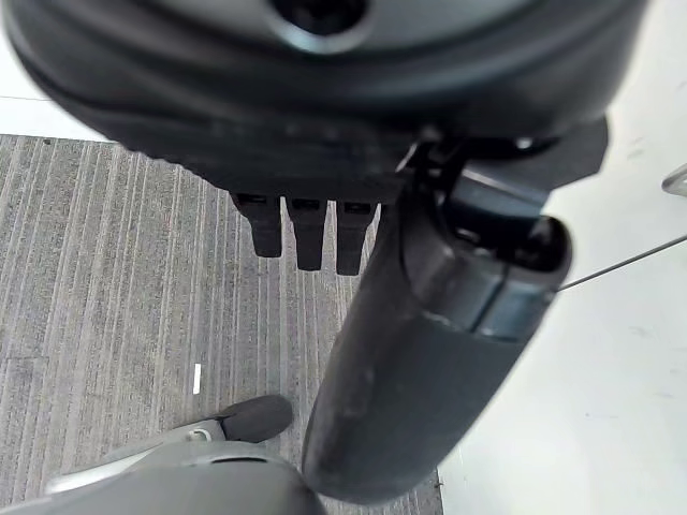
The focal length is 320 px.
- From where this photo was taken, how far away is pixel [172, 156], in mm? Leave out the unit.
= 61
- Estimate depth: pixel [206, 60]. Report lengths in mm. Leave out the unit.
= 42
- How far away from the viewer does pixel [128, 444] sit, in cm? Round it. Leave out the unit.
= 52
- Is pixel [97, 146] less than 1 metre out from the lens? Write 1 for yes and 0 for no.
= 1
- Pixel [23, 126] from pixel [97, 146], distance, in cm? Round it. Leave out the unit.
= 13
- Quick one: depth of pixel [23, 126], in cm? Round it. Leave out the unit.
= 62
